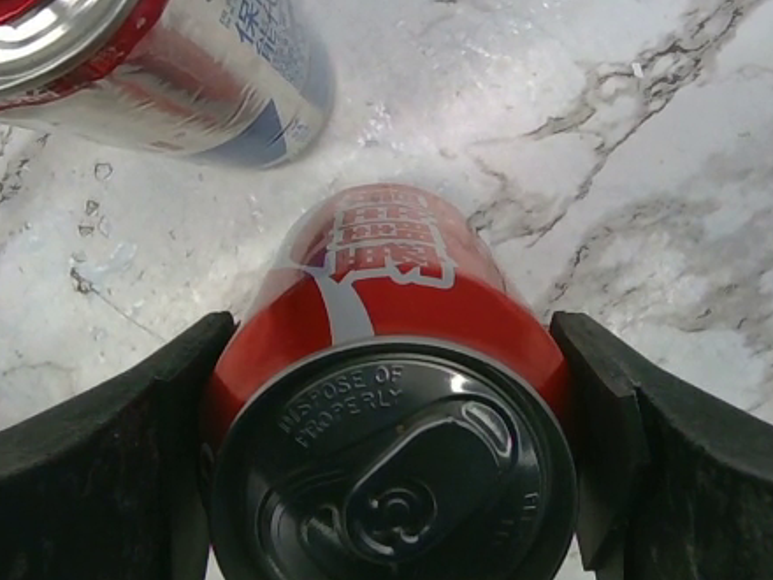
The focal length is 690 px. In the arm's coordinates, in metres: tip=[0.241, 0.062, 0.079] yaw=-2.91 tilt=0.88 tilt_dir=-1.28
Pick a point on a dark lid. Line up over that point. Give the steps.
Dark lid: pixel (392, 494)
Going straight down, the gripper lands at: (398, 327)
Offset right in the image ≈ 0.004 m
Offset up in the image ≈ -0.017 m
Image right, in the arm's axes = (cos(yaw), sin(yaw)) = (cos(-2.91), sin(-2.91)) = (-0.973, -0.230)
Image up, in the arm's axes = (-sin(yaw), cos(yaw)) = (0.230, -0.973)
Move = offset right × image right + offset up × image up = 0.004 × (-0.973, -0.230) + (-0.017) × (0.230, -0.973) = (-0.008, 0.016) m
New position = tip + move = (0.241, 0.062) + (-0.008, 0.016) = (0.233, 0.078) m
Length of the move = √((-0.008)² + 0.016²) = 0.018 m
Already lined up (within 0.02 m)? 0.018 < 0.02, so yes
